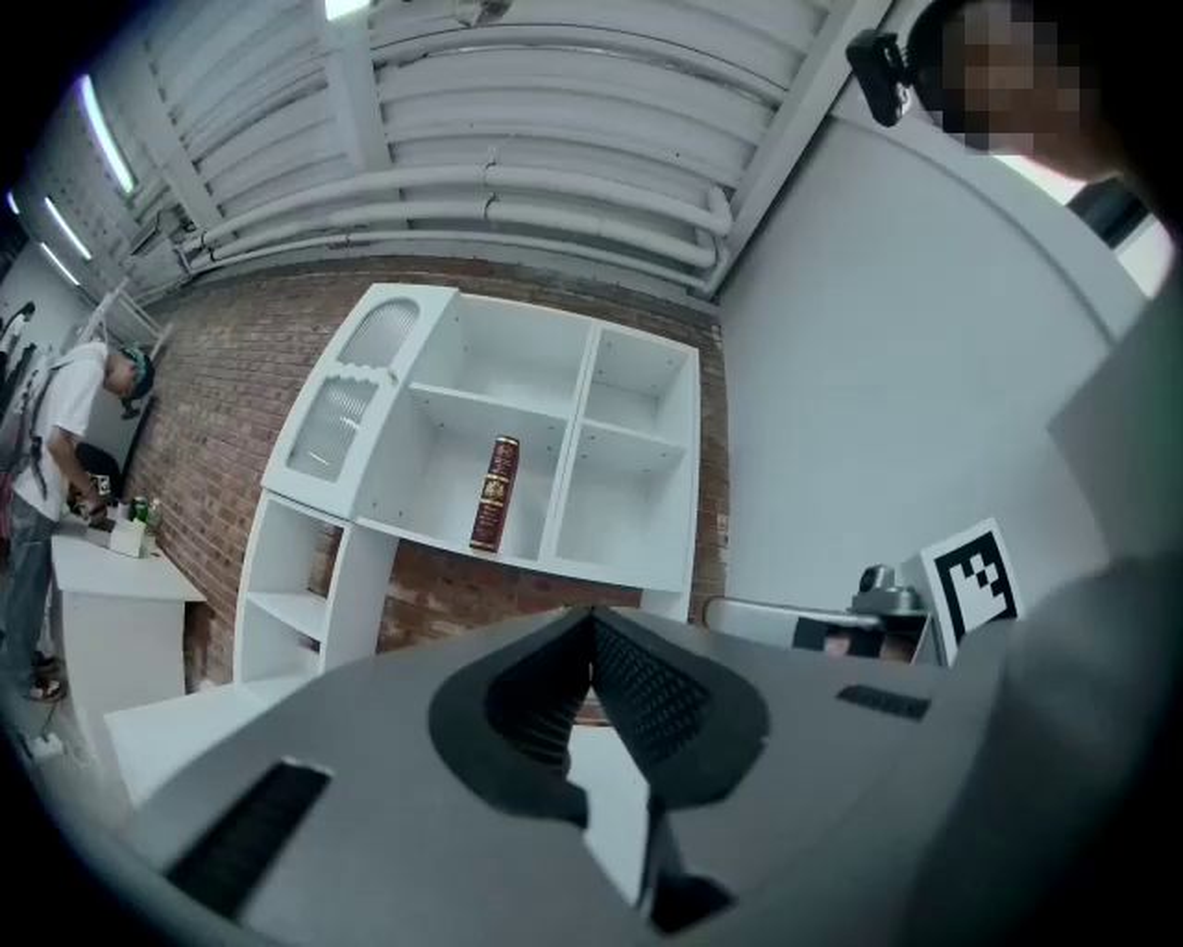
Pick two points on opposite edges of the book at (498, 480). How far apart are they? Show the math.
Physical size ≈ 21.7 cm
Opposite edges: (483, 549), (509, 438)
Apparent size = sqrt((509 - 483)^2 + (549 - 438)^2) = 114 px
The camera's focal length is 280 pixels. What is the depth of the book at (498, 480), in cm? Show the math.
Depth = focal length * physical size / apparent size = 280 * 21.7 / 114 = 53.3 cm
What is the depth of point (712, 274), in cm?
101.5
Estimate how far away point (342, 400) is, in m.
0.517
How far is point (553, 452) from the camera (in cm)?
77.0
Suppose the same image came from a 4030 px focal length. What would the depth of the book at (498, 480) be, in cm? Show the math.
Depth = focal length * physical size / apparent size = 4030 * 21.7 / 114 = 767.1 cm
